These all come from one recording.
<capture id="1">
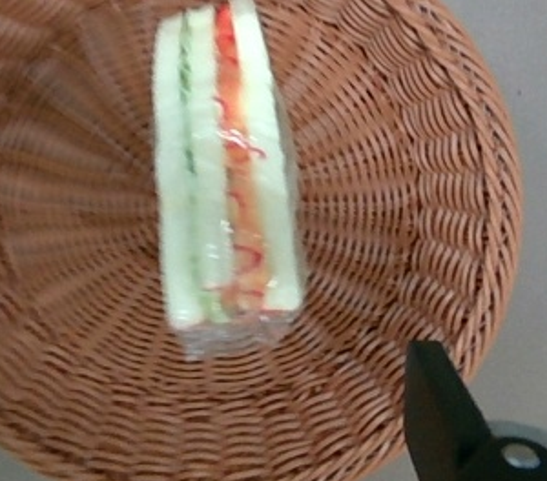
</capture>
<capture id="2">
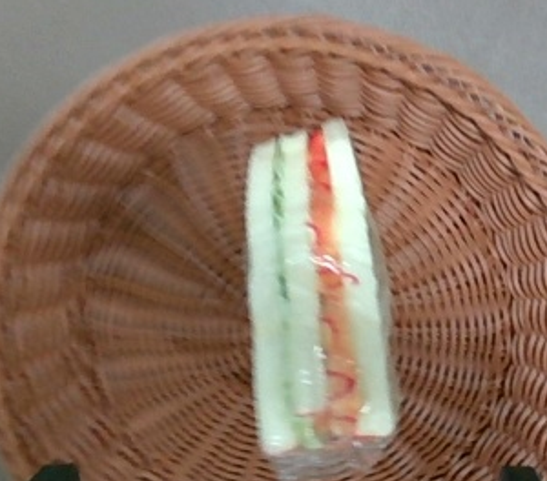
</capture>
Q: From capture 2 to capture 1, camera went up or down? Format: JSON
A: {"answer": "down"}
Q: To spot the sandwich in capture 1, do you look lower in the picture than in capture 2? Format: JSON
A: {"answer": "no"}
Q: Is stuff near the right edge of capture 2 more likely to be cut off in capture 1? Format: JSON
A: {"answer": "no"}
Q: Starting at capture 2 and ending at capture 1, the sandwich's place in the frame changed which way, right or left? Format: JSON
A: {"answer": "left"}
